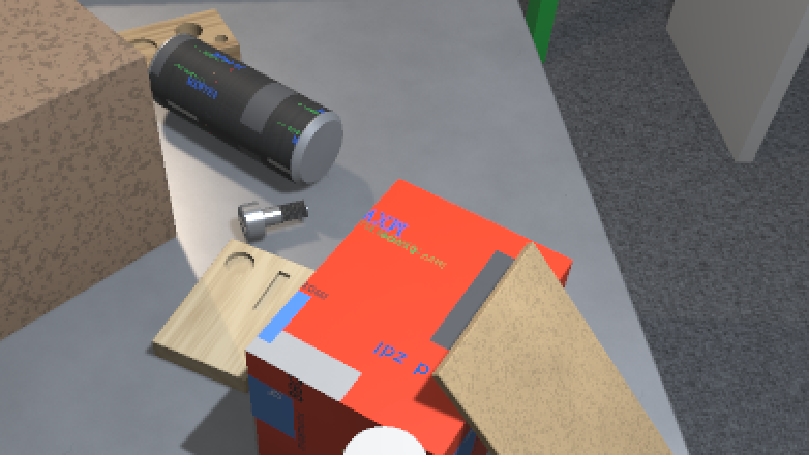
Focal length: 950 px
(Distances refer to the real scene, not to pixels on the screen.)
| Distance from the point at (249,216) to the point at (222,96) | 0.089 meters |
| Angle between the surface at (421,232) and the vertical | 90 degrees |
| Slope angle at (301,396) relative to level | 90 degrees |
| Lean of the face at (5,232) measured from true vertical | 0 degrees |
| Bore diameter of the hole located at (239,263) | 0.018 meters |
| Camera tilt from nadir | 44 degrees |
